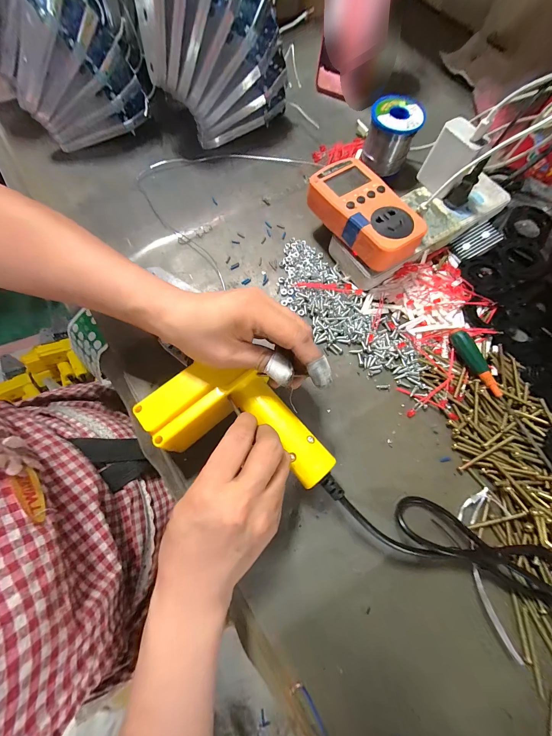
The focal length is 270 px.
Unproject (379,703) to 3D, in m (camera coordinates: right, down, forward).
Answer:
(0.081, 0.263, 0.209)

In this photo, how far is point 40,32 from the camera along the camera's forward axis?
0.283 meters

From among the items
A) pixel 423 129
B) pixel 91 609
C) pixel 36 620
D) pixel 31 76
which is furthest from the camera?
pixel 423 129

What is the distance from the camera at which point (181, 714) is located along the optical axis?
0.502 ft

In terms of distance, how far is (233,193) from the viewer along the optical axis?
357 mm

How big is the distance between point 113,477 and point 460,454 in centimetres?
34.6

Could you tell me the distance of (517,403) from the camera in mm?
266

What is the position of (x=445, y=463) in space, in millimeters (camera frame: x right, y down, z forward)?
(165, 93, 258)

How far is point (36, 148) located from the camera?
0.367 meters

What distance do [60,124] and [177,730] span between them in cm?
60.0

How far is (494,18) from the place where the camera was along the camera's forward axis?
480 millimetres

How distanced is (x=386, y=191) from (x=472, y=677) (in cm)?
43.7

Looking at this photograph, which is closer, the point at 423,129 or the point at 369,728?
the point at 369,728

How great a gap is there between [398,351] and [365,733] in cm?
31.5

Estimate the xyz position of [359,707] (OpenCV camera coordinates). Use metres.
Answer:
(0.064, 0.261, 0.205)

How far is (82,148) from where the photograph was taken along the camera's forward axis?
0.367 m

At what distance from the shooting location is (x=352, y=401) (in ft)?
0.903

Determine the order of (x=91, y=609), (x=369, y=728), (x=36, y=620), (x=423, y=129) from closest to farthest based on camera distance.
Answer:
1. (x=36, y=620)
2. (x=91, y=609)
3. (x=369, y=728)
4. (x=423, y=129)

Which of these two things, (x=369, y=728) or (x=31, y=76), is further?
(x=31, y=76)

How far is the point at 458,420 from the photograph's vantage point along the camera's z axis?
0.266 meters

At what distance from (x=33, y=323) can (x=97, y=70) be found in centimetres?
122.9

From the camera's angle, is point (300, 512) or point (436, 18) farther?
point (436, 18)

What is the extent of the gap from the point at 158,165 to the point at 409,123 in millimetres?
320
